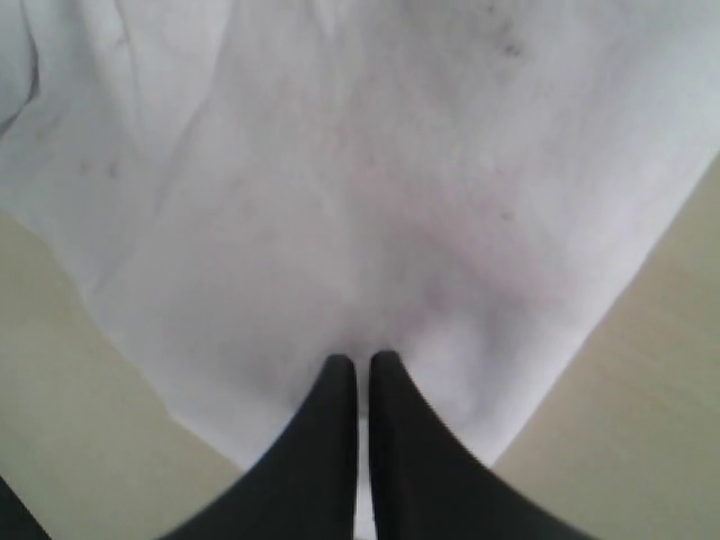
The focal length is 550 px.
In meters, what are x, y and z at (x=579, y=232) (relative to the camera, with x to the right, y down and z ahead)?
(0.051, -0.004, 0.128)

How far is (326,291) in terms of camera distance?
15.2cm

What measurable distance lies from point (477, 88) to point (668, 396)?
0.271ft

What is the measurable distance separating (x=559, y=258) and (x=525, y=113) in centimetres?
3.5

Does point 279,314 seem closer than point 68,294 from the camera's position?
Yes

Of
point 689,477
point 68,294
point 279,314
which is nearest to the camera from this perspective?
point 689,477

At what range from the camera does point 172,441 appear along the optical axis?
0.194 m

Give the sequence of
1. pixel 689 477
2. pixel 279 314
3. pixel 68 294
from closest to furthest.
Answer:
1. pixel 689 477
2. pixel 279 314
3. pixel 68 294

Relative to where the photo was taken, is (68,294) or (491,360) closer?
(491,360)

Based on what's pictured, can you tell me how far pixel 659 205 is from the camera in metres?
0.124

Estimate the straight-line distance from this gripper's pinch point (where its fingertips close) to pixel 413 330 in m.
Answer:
0.028

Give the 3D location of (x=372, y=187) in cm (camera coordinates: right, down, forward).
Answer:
(0.4, -1.6, 14.3)

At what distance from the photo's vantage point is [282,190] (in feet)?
0.506

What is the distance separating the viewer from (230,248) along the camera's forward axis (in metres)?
0.164

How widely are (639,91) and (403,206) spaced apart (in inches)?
2.29

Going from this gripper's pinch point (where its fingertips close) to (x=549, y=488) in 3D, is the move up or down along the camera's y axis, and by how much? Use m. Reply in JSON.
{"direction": "down", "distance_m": 0.025}

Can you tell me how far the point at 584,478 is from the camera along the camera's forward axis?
133mm

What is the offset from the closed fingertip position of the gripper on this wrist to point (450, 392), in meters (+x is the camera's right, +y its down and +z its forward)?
(0.022, 0.003, 0.020)

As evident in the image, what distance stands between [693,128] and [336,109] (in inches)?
3.23

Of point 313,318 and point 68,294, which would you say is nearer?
point 313,318

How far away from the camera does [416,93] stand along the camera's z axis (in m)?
0.138

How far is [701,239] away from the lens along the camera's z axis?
12.1cm

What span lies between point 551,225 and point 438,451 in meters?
0.069

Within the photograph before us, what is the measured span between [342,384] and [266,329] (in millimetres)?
65

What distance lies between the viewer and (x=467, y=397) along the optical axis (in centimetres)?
13.9

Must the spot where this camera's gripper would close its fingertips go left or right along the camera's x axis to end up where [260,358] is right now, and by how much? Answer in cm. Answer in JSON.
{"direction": "left", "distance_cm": 3.0}

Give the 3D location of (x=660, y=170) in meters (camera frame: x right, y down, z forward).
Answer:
(0.066, -0.017, 0.123)
